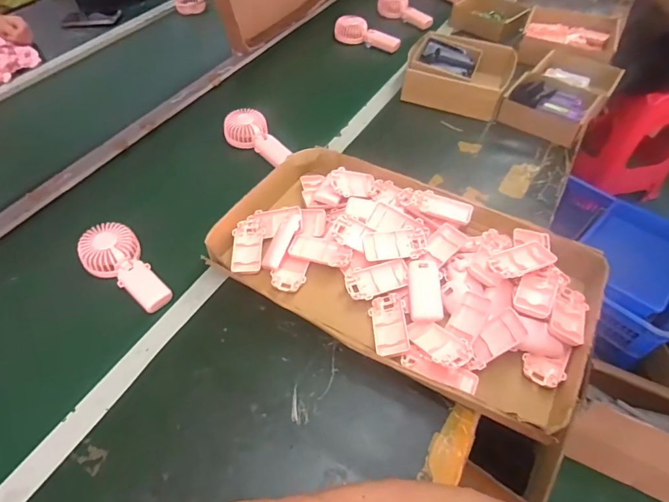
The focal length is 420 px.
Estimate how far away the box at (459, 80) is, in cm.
94.9
